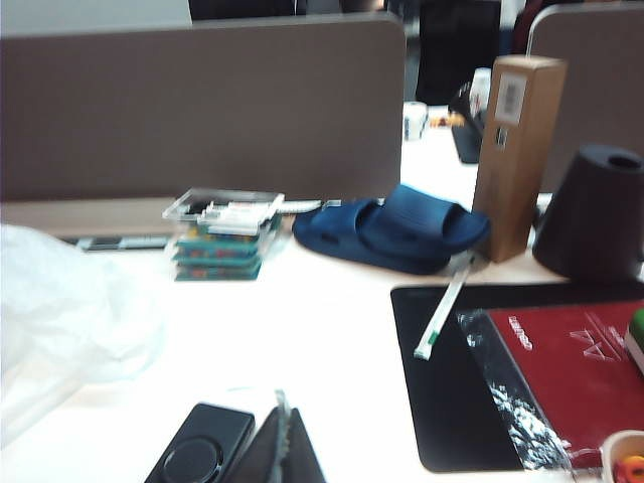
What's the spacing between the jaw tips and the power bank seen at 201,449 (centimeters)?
39.0 cm
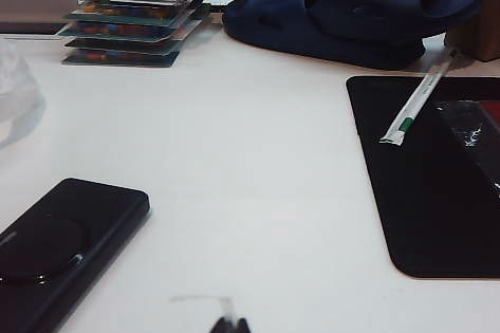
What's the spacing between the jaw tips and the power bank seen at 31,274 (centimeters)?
21.4 cm
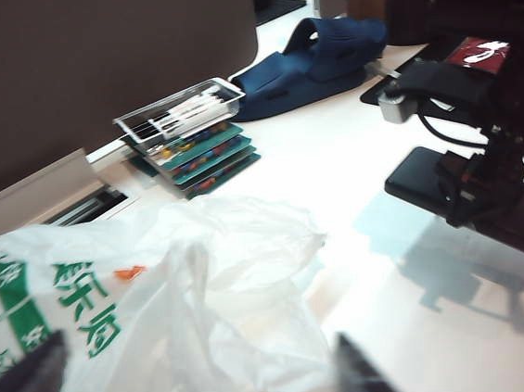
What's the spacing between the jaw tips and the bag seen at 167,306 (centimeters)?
13.8 cm
